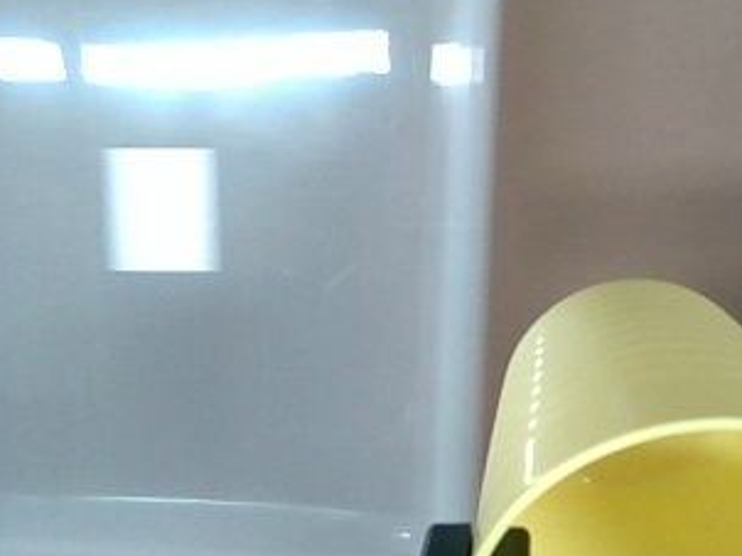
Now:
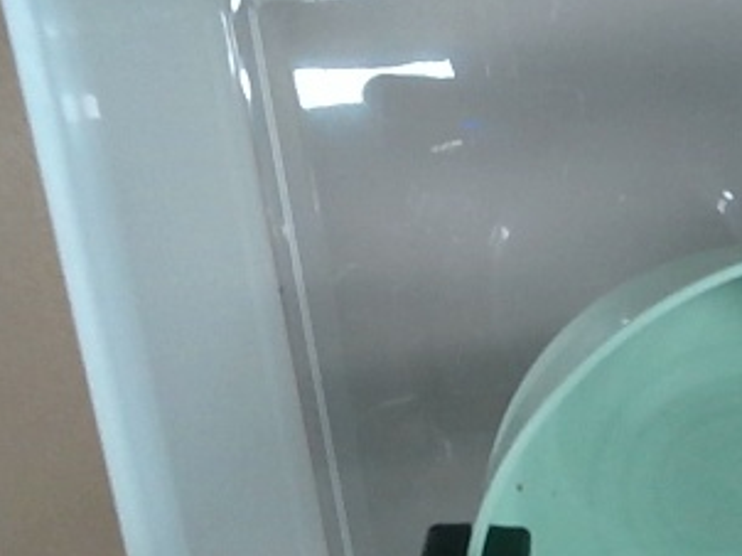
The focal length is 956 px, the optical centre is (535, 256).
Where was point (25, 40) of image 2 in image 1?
out of view
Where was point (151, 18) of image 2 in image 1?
out of view
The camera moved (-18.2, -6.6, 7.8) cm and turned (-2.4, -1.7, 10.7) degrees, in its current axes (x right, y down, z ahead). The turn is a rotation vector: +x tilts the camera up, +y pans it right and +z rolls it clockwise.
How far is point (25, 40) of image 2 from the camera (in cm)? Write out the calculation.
In image 1: out of view, so can't triangulate
Estimated depth: about 16.1 cm
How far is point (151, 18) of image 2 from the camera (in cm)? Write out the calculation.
In image 1: out of view, so can't triangulate
Estimated depth: about 20.8 cm
